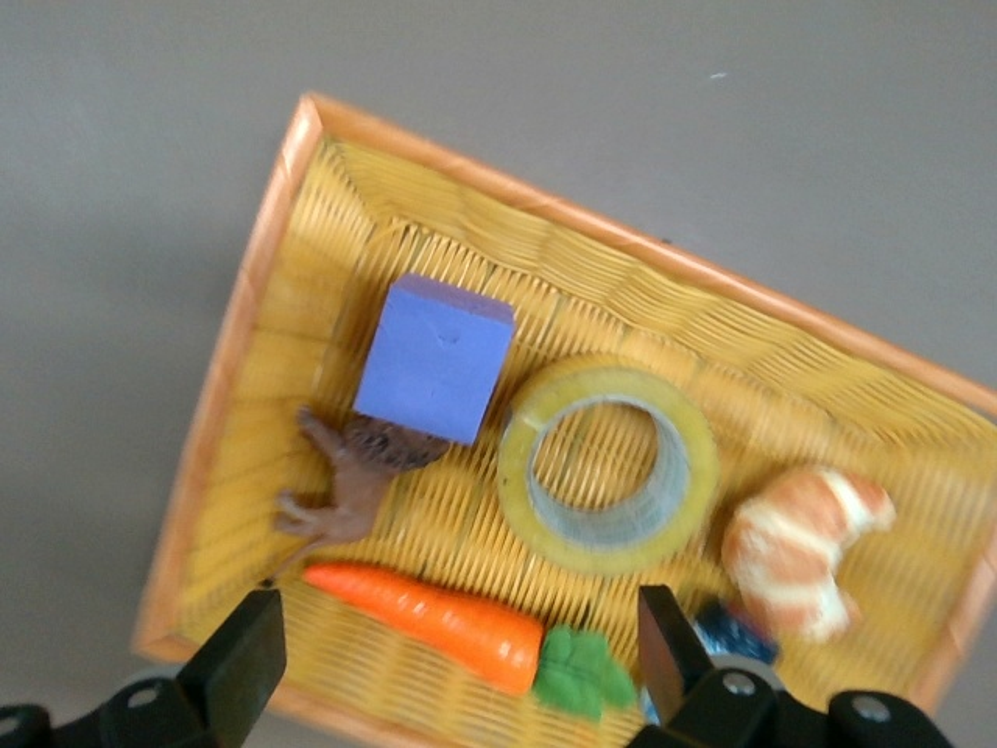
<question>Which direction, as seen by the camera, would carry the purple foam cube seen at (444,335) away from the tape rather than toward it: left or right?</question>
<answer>left</answer>
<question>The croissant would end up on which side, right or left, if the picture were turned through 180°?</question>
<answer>left</answer>
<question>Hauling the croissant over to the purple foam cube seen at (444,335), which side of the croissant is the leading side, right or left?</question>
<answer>left</answer>
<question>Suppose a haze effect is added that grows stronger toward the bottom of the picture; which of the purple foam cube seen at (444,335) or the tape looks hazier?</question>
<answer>the tape</answer>
